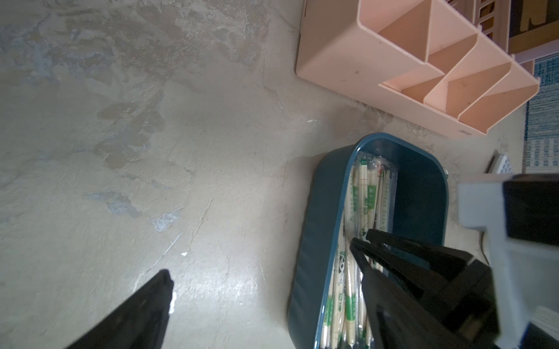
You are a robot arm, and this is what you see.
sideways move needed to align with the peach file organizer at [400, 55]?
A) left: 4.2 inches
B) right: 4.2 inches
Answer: B
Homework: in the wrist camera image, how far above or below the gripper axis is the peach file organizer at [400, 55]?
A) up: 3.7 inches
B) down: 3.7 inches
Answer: A
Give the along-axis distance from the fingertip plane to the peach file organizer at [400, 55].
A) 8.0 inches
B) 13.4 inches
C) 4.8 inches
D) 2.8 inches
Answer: C
